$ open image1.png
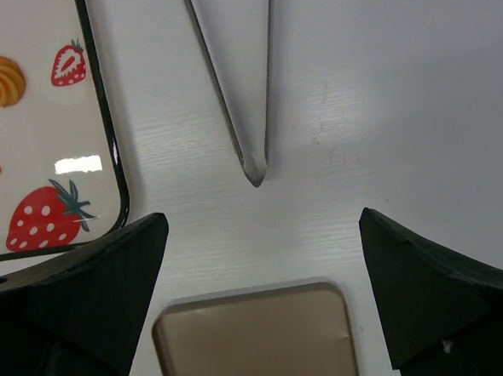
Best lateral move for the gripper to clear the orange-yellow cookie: right.
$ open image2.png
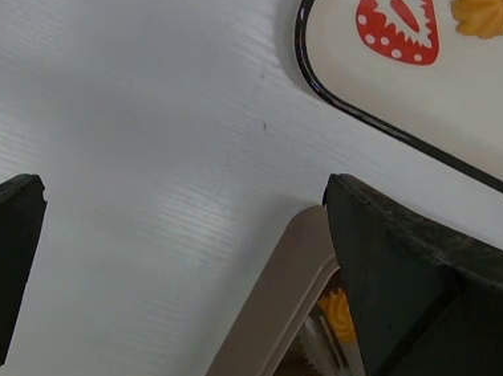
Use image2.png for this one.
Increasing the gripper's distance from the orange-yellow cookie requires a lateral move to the left.
